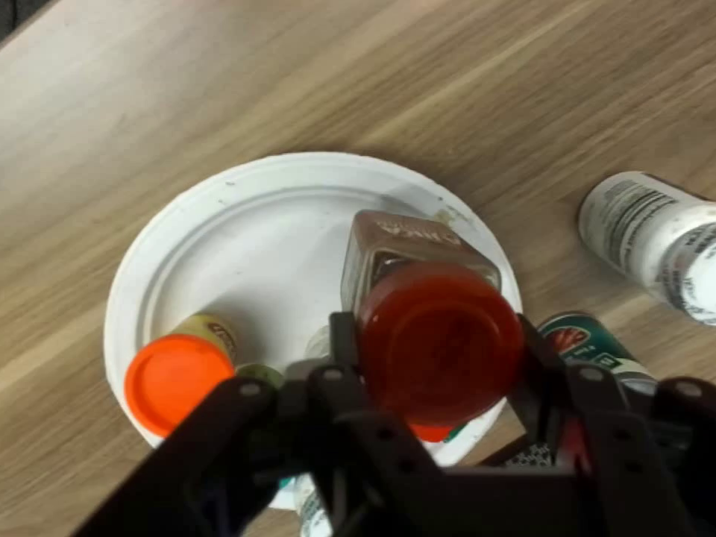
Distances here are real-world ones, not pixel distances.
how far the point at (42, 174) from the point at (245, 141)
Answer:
3.9in
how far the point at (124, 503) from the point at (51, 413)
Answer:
10.8in
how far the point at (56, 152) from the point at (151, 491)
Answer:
8.8in
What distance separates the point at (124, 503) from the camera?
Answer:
3.3in
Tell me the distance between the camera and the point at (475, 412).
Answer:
5.8in
